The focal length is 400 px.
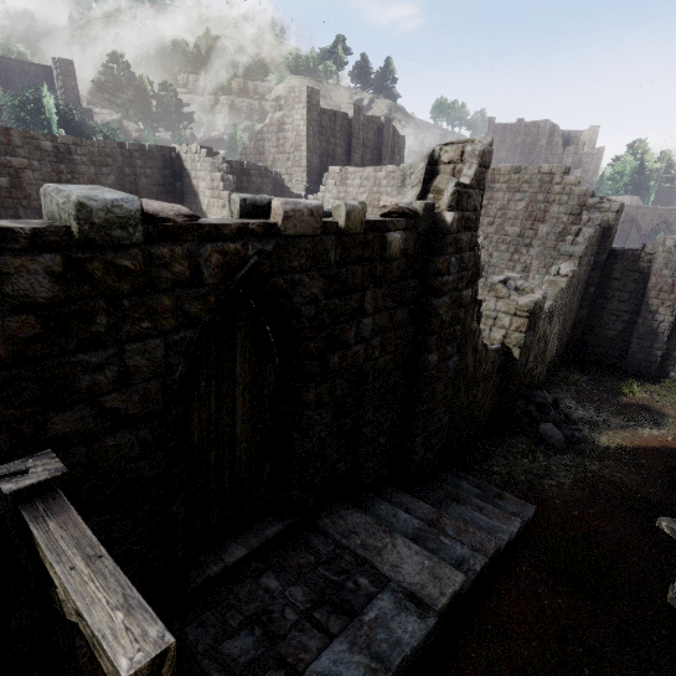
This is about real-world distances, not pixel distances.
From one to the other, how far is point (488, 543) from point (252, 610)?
13.3 feet

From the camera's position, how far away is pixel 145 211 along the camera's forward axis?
3430 millimetres

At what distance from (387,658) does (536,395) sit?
11.6m

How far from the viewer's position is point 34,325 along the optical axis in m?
2.93

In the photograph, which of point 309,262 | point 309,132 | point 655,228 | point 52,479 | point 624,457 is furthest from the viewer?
point 655,228

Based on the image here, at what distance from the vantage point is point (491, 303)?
12.0 metres

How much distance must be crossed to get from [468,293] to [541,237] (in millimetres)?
14505

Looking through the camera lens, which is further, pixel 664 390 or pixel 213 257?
pixel 664 390

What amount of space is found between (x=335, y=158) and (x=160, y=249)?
31244 millimetres

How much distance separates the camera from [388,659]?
4454mm

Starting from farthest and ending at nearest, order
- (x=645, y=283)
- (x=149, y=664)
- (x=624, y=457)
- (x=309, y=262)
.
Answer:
(x=645, y=283) → (x=624, y=457) → (x=309, y=262) → (x=149, y=664)

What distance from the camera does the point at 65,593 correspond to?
5.70 feet

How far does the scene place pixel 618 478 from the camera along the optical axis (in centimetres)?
1064

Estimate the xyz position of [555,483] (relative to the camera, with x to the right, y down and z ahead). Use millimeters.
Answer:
(5762, 3846, 10284)

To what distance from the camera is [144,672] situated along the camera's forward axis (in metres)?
1.43

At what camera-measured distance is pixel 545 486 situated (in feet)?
33.2

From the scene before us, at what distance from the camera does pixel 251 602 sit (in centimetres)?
509

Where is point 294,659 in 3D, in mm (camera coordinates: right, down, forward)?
(-501, 3726, 4459)

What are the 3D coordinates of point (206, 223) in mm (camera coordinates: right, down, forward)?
(-1208, -1048, 3723)

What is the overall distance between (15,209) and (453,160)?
1964 centimetres

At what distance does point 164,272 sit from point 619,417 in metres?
16.5

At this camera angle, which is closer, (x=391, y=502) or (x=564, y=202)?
(x=391, y=502)

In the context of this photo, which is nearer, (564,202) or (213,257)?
(213,257)
